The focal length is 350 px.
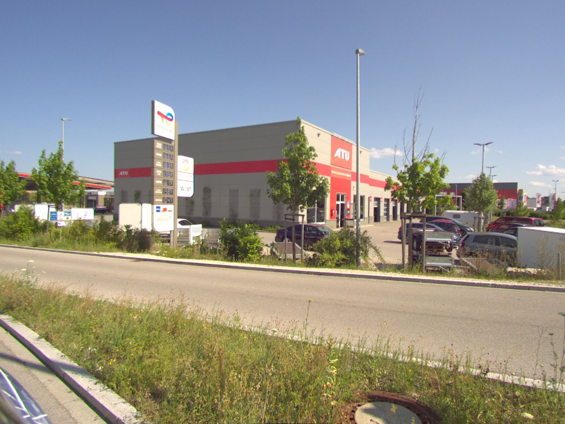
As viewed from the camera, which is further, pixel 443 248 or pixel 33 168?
pixel 33 168

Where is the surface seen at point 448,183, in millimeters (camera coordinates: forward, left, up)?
(10464, -5002, 843)

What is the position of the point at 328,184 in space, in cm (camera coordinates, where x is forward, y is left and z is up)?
(1314, -174, 98)

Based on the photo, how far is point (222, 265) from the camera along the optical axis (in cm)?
1049

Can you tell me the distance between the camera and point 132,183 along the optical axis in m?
40.1

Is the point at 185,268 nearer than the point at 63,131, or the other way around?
the point at 185,268

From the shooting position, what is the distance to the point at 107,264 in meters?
11.6

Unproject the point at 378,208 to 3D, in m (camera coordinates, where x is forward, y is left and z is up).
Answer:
(51.30, -14.15, 0.56)

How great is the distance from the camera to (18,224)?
67.1 ft

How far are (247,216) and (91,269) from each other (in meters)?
21.1

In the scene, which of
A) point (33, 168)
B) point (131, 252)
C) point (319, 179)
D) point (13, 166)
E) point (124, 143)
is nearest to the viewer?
point (319, 179)

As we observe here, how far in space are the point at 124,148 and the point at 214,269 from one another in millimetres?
35356

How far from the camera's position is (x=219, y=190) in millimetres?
33134

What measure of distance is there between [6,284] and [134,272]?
317cm

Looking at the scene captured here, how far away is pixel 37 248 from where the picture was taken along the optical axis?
17228mm

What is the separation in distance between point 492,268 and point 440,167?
340 centimetres

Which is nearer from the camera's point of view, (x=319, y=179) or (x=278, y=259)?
(x=319, y=179)

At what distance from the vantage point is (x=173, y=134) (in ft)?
52.0

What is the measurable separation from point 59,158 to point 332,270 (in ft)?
61.0

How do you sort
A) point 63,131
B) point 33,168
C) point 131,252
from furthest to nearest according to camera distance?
point 63,131, point 33,168, point 131,252

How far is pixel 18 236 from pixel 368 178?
34.8 metres

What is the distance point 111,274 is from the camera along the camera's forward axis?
9.72 m

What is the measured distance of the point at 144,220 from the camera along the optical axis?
23418 millimetres
